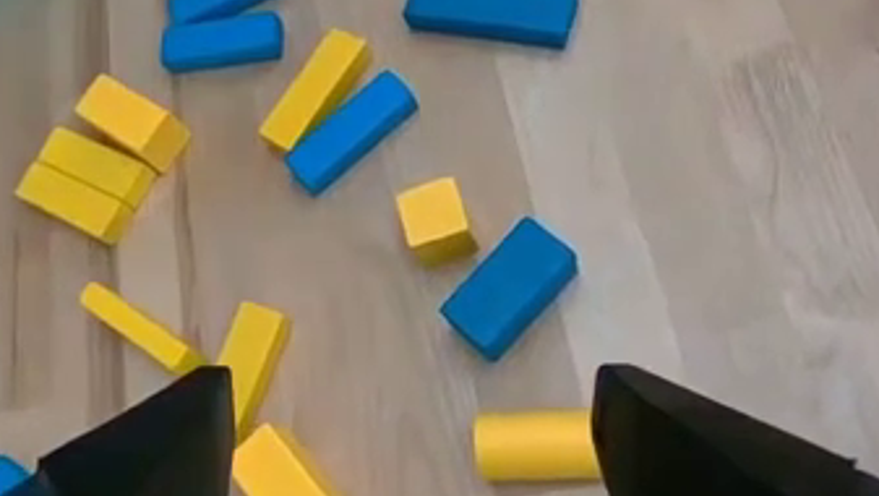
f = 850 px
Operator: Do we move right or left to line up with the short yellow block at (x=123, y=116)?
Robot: left
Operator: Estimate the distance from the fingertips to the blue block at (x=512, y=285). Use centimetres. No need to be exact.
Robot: 28
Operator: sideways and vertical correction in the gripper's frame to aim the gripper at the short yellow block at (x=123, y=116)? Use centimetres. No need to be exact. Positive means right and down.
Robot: -14, 4
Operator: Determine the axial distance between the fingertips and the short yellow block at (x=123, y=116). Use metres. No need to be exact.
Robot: 0.39
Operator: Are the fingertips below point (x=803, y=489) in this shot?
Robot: no
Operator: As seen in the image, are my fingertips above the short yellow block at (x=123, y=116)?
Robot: no
